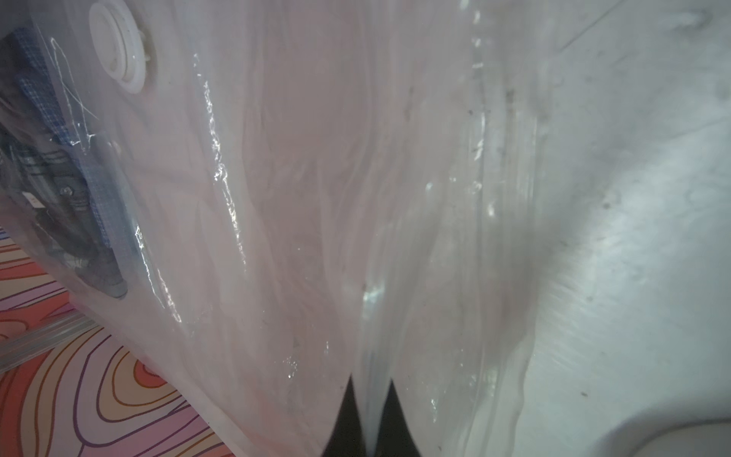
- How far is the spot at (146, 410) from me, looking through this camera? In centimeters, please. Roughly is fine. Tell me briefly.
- Around 44 cm.
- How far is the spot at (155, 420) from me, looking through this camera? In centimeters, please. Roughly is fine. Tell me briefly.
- Around 43 cm.
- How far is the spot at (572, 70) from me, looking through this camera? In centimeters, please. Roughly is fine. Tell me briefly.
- Around 7 cm.
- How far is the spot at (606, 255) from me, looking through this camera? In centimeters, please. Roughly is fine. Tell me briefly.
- Around 8 cm.
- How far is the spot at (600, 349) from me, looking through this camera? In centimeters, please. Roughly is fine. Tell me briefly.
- Around 9 cm.
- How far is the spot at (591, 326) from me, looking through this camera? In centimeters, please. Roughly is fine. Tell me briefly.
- Around 9 cm.
